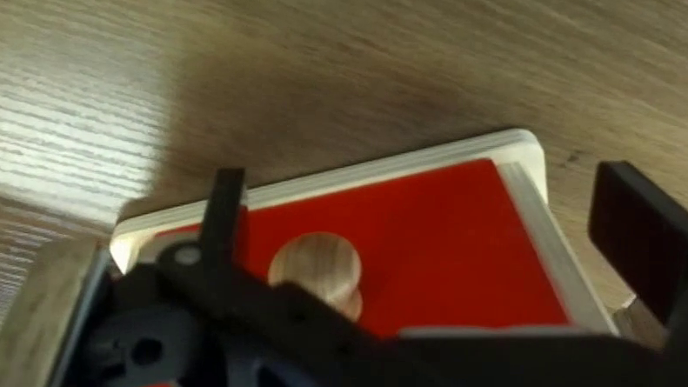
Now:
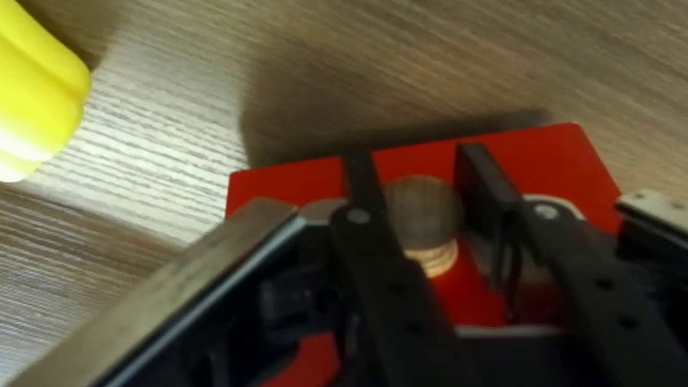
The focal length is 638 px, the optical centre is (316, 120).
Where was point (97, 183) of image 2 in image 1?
out of view
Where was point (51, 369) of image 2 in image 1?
on the gripper
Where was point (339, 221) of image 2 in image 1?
on the gripper
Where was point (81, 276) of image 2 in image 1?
out of view
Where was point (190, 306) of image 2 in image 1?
on the gripper
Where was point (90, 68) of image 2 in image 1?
out of view
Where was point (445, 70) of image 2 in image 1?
out of view
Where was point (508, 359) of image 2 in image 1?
on the gripper
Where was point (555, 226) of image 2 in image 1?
on the gripper
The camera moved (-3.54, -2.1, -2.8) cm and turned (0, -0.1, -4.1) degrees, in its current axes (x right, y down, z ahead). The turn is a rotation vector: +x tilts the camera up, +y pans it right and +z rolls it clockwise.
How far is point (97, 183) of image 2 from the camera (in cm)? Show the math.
In image 1: out of view, so can't triangulate
Estimated depth ≈ 23.9 cm
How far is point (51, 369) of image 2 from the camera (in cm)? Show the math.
In image 1: it moves with the camera, so can't triangulate
Estimated depth ≈ 8.7 cm
